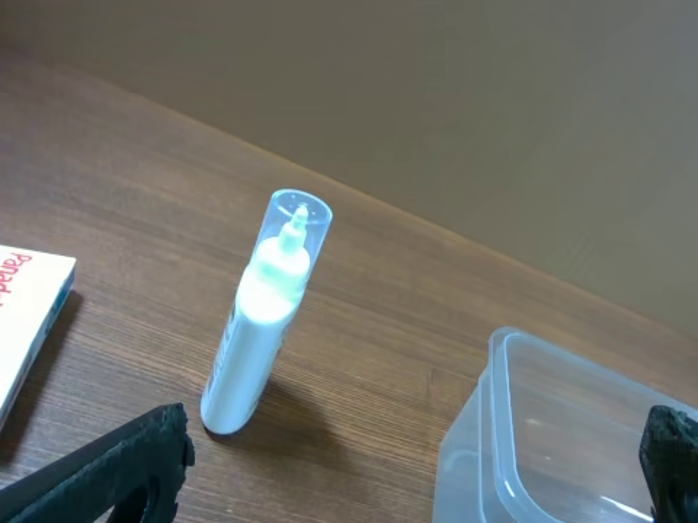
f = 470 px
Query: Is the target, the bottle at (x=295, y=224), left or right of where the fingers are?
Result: left
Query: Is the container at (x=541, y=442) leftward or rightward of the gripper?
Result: right
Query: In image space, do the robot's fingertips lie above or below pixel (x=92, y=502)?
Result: Above
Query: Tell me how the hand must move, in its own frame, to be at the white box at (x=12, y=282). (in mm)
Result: left by 215, then down by 46, then forward by 147
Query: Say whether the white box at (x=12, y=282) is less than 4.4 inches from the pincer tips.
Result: No
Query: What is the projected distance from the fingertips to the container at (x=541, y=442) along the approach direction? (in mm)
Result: 163
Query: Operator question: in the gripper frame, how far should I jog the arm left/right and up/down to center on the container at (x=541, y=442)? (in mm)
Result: right by 84, then down by 179
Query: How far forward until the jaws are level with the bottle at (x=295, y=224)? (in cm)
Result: 13.6
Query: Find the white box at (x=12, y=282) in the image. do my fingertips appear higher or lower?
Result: Lower
